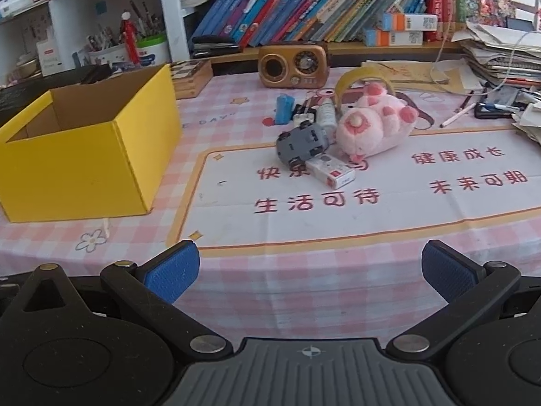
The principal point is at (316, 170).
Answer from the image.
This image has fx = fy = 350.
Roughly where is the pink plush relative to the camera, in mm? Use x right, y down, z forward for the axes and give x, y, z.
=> (84, -46, 401)
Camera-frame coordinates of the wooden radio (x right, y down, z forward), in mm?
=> (-16, -175, 632)
